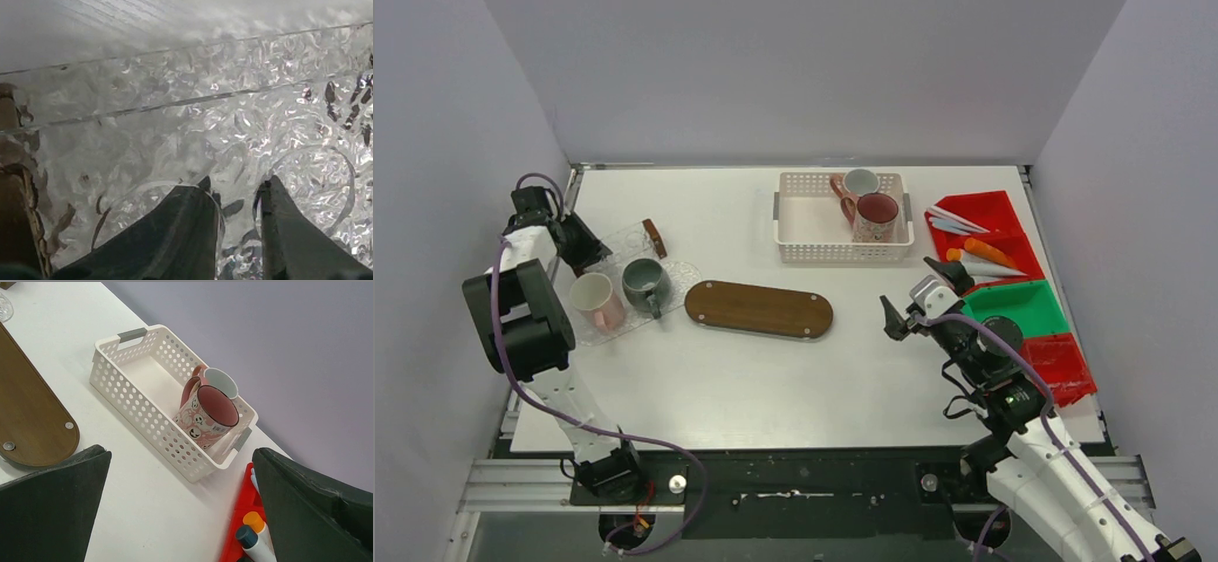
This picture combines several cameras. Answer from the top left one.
Estimate depth: the spot at x=78, y=276. (in inches) Around 3 inches.
How far off is the spot at x=90, y=149 from whoever took this picture in inches? Approximately 5 inches.
Report the point-to-point distance between the spot at x=78, y=276 and the spot at x=102, y=57. (in inches) Best guess: 4 inches.
Let me know the depth of the spot at x=284, y=218. (in inches) Looks like 4 inches.
Work out how far the spot at x=44, y=97 is from the spot at x=254, y=139. (in inches) Straight line: 3 inches.
At what distance from the camera does the spot at x=168, y=135 appear in inches? Maybe 5 inches.
